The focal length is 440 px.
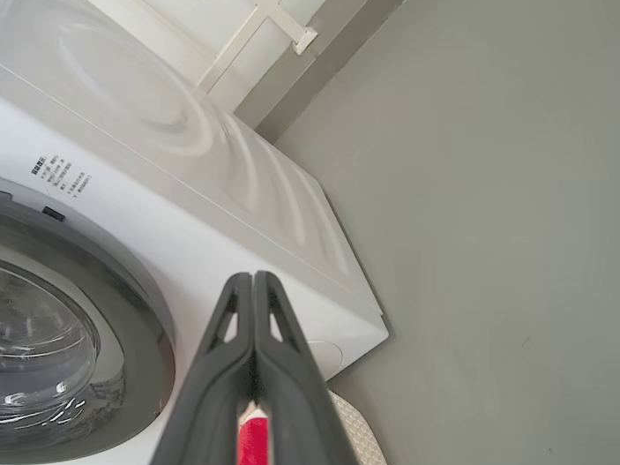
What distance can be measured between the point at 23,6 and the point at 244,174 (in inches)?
13.16

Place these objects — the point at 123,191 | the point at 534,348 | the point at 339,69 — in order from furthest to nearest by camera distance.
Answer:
the point at 339,69, the point at 534,348, the point at 123,191

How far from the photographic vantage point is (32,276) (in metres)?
0.377

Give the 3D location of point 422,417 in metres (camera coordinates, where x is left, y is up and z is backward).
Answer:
(-0.124, -0.208, -0.519)

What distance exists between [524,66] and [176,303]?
1.921 ft

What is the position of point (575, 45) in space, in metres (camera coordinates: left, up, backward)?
(-0.347, 0.247, -0.612)

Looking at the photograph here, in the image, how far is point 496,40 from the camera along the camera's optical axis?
0.735 m

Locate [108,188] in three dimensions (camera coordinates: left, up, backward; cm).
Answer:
(18.0, 3.9, -36.4)

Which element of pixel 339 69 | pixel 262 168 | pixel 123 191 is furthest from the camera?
pixel 339 69

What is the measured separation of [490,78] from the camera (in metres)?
0.700

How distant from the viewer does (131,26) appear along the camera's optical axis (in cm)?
104.9

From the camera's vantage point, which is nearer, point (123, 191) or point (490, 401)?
point (123, 191)

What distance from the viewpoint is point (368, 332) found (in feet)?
1.868

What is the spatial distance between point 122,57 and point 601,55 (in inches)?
24.12

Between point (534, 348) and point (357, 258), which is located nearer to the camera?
point (534, 348)

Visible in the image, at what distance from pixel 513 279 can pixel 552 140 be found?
0.605 feet

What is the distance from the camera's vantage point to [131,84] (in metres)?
0.510

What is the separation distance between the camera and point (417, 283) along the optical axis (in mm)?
615

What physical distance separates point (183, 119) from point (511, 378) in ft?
1.578

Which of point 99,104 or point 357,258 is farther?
point 357,258

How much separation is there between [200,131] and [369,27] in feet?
2.276

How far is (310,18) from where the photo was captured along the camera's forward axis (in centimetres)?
119.3

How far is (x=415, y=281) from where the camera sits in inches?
24.35
